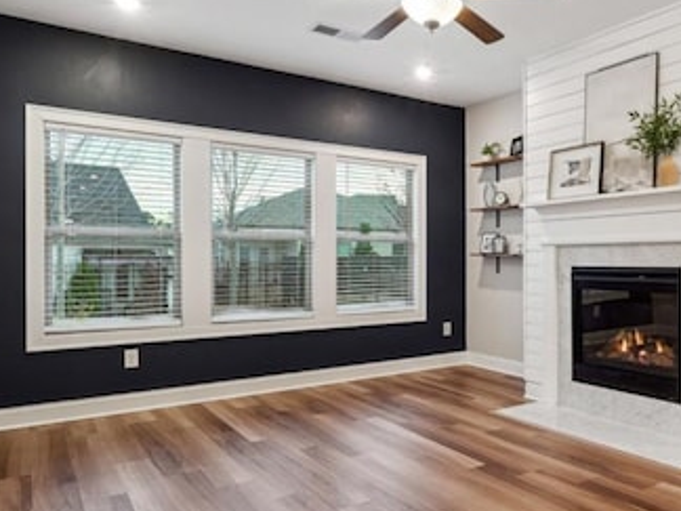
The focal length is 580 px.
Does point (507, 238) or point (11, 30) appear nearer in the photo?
point (11, 30)

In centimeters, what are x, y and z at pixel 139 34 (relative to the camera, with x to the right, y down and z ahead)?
(-138, -160, 470)

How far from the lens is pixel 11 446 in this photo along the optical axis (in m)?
4.06

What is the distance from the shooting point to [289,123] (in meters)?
5.38

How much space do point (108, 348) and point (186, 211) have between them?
3.80ft

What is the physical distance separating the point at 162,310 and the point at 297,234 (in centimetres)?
126

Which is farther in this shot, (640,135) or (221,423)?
(221,423)

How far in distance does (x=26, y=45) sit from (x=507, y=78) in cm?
362

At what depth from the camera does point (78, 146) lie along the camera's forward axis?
4.77 m

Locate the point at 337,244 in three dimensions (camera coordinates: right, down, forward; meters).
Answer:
(0.02, -0.10, 5.58)

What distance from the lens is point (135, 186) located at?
4917 millimetres

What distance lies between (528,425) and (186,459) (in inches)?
82.8

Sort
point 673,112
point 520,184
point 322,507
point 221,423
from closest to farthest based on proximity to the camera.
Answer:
1. point 322,507
2. point 673,112
3. point 221,423
4. point 520,184

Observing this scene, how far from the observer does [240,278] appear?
524cm

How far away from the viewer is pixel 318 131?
18.1 feet

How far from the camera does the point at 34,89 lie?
461 cm

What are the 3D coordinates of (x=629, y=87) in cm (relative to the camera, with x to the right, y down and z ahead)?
(196, -115, 366)

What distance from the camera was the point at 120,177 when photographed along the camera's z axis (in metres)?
4.88

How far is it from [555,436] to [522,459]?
1.64ft

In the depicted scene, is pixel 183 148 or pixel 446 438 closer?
pixel 446 438

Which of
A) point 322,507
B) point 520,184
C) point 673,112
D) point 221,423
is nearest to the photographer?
point 322,507

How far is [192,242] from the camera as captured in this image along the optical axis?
16.4 ft

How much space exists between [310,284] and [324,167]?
1082mm
